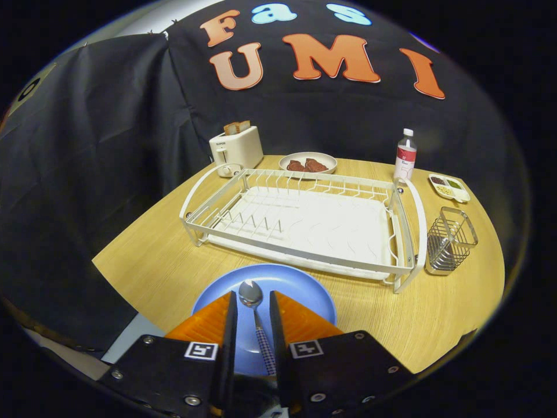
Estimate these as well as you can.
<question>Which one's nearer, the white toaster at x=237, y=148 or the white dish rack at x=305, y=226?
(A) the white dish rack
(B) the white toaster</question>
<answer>A</answer>
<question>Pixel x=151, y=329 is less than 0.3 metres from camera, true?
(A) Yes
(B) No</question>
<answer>B</answer>
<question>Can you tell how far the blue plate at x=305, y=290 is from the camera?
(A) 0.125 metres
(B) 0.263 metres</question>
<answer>B</answer>
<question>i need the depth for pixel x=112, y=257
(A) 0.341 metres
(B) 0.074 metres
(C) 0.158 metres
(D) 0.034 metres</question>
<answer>A</answer>
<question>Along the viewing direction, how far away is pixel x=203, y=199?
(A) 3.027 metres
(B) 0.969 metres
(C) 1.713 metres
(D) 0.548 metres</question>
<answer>D</answer>
